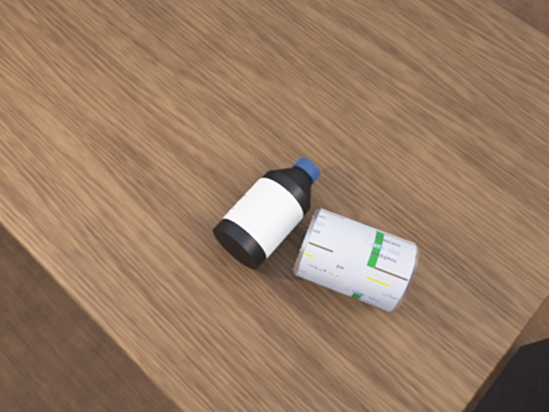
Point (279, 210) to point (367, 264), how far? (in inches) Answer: around 4.0 inches
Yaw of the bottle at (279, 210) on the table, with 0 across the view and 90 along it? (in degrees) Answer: around 50 deg
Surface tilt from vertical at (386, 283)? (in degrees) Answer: around 53 deg
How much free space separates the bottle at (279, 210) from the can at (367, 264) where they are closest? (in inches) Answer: around 0.3 inches
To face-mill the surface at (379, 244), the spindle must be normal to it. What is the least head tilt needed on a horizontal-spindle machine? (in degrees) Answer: around 72 deg
